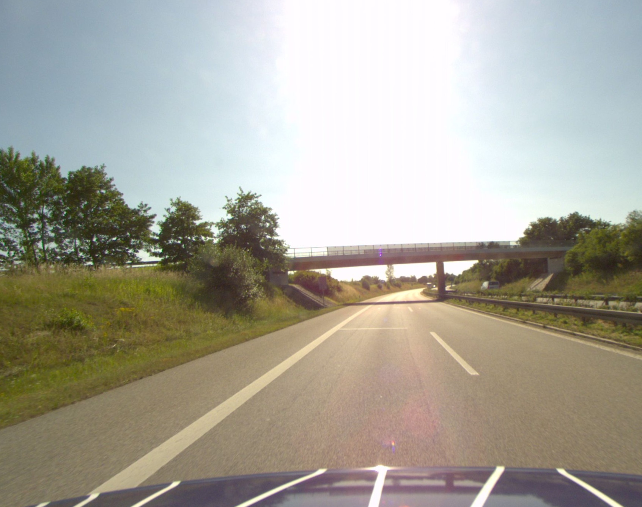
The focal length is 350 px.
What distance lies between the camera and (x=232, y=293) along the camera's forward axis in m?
24.9

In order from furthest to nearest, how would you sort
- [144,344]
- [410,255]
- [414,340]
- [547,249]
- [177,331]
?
[547,249], [410,255], [177,331], [144,344], [414,340]

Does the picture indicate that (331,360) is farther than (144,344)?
No

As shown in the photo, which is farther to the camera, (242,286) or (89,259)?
(89,259)

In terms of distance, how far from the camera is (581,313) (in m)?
9.25

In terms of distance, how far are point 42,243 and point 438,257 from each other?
41723mm

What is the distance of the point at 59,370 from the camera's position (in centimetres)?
988

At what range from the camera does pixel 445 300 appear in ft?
117

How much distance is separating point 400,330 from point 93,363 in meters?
9.54

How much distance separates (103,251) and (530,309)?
36.0 m

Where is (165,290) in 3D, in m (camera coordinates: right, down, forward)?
(-8.07, 2.13, 20.41)

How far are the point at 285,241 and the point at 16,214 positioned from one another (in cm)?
2197

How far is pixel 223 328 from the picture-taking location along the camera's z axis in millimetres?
18453

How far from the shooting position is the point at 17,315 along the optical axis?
1163 centimetres

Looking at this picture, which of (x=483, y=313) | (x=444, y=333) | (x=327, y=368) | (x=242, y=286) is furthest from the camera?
(x=242, y=286)

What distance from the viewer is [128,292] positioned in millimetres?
17170

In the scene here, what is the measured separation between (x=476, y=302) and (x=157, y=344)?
21539 millimetres

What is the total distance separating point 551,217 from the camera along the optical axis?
62.5m

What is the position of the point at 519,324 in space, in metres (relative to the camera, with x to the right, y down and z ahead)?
(8.38, 2.92, 13.04)

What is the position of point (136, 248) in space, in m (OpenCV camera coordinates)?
(-16.21, -0.12, 35.56)

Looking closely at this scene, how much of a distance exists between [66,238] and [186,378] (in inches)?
1254

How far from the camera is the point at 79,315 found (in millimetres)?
13155

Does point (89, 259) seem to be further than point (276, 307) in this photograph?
Yes
